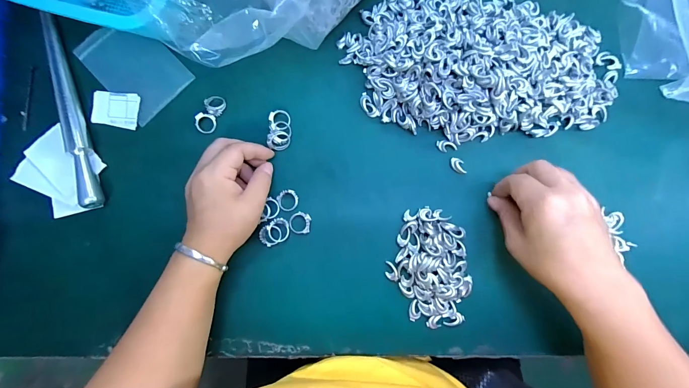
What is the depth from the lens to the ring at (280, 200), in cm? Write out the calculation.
Edge pixels: (276, 199), (298, 199)
Actual size parallel to the image plane ~ 2.3 cm
Size in the image = 298 - 276 = 22 px
Focal length ~ 320 px
Distance = focal length * actual size / size in the image = 320 * 2.3 / 22 = 33.5 cm
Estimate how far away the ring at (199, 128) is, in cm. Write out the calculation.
Edge pixels: (194, 123), (216, 123)
Actual size parallel to the image plane ~ 2.4 cm
Size in the image = 216 - 194 = 22 px
Distance = focal length * actual size / size in the image = 320 * 2.4 / 22 = 34.9 cm
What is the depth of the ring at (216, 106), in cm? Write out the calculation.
Edge pixels: (204, 105), (226, 105)
Actual size parallel to the image plane ~ 2.4 cm
Size in the image = 226 - 204 = 22 px
Distance = focal length * actual size / size in the image = 320 * 2.4 / 22 = 34.9 cm
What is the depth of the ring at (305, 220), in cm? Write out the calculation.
Edge pixels: (300, 211), (300, 234)
Actual size parallel to the image plane ~ 2.4 cm
Size in the image = 234 - 211 = 23 px
Distance = focal length * actual size / size in the image = 320 * 2.4 / 23 = 33.4 cm
